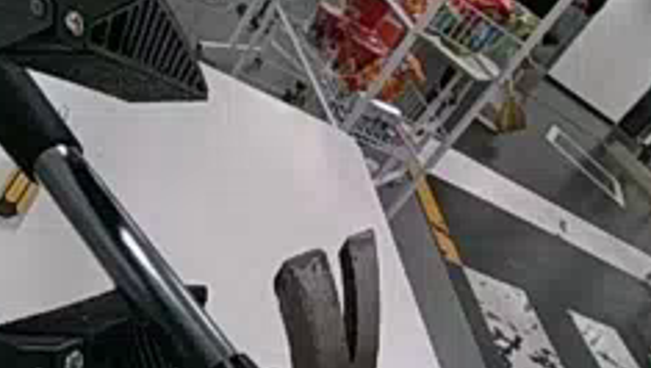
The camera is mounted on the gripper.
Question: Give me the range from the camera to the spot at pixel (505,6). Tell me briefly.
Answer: The distance between the lens and the spot at pixel (505,6) is 120.3 cm.

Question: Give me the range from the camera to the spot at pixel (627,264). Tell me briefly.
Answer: The distance between the lens and the spot at pixel (627,264) is 424.4 cm.

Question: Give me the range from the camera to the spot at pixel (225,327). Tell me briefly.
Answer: The distance between the lens and the spot at pixel (225,327) is 53.4 cm.

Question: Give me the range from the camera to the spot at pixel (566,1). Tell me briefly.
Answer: The distance between the lens and the spot at pixel (566,1) is 119.9 cm.

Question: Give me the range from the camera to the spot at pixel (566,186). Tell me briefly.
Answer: The distance between the lens and the spot at pixel (566,186) is 498.7 cm.

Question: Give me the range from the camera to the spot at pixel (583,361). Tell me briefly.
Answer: The distance between the lens and the spot at pixel (583,361) is 258.2 cm.

